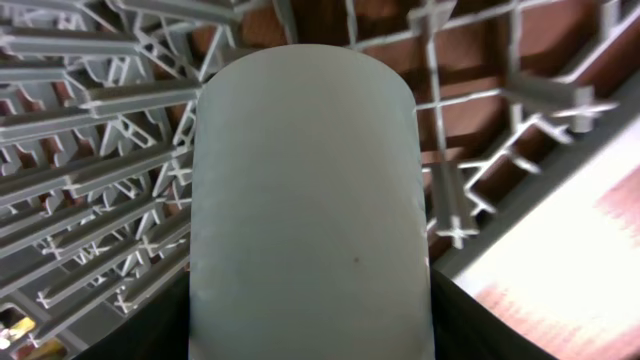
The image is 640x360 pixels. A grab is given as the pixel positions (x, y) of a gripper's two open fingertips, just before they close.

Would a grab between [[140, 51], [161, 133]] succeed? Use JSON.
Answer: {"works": true}

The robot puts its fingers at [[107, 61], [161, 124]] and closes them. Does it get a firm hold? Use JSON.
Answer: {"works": true}

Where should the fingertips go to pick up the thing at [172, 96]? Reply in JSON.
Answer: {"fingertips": [[138, 67], [155, 124]]}

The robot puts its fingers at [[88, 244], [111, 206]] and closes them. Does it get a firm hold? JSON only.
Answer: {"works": true}

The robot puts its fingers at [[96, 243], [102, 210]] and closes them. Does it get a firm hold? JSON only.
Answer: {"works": true}

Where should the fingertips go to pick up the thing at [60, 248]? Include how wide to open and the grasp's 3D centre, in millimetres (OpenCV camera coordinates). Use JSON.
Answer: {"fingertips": [[86, 204], [111, 247]], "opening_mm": 34, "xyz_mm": [-149, 33, 220]}

